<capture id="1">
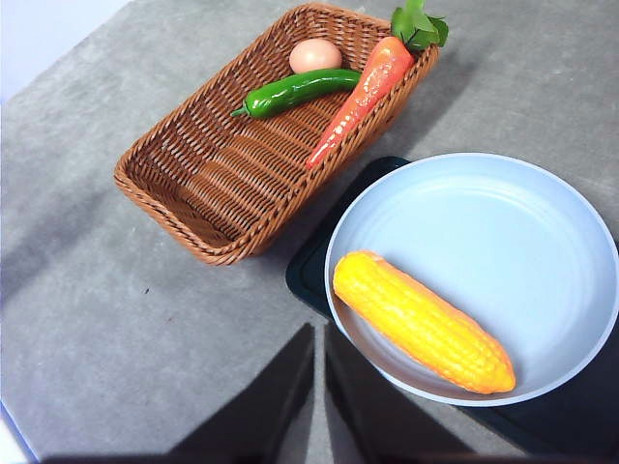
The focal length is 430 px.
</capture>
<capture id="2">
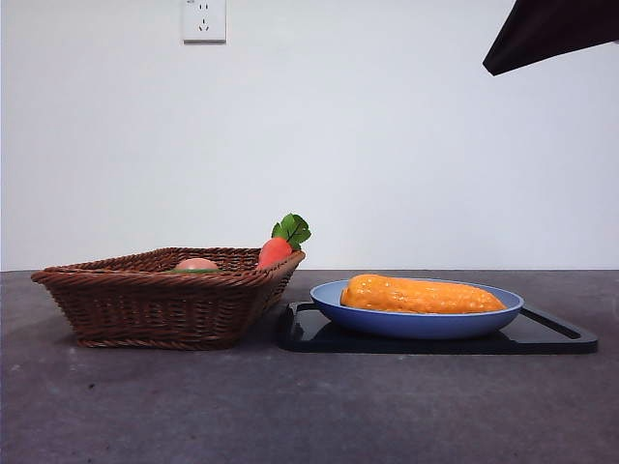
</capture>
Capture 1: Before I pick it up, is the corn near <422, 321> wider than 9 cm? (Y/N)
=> N
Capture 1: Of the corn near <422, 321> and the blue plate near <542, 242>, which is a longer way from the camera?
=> the blue plate
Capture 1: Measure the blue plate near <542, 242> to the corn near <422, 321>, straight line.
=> 12.2 cm
